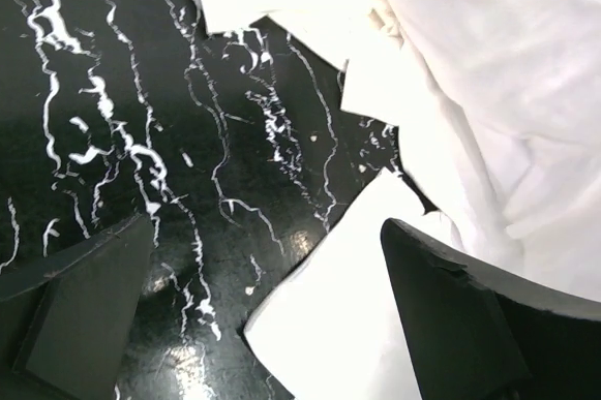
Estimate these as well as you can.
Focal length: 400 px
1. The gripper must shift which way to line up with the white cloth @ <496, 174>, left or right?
right
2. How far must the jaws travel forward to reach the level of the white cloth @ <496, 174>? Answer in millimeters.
145
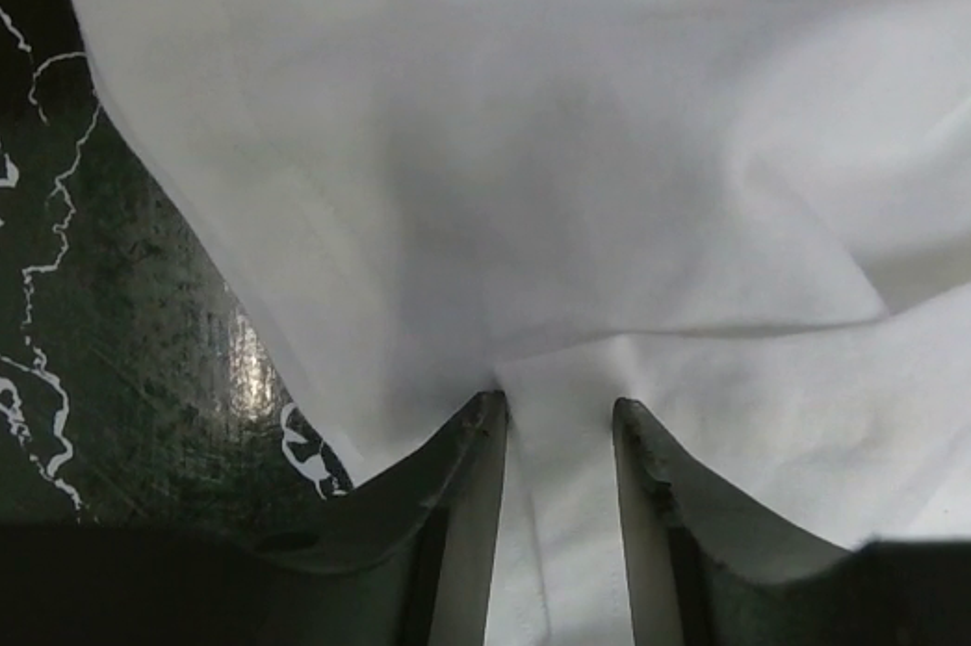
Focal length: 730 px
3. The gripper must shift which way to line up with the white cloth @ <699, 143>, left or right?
right
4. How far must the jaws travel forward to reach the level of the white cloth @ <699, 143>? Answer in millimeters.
39
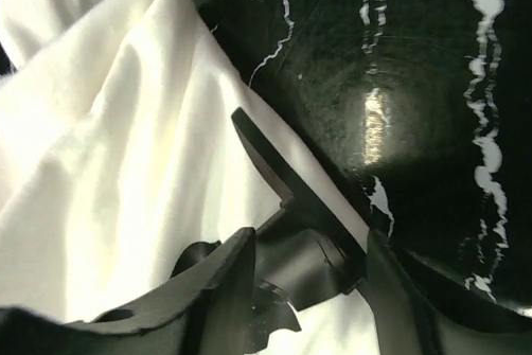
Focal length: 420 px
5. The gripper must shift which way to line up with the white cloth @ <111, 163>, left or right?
left
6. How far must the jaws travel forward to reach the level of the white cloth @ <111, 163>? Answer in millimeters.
37
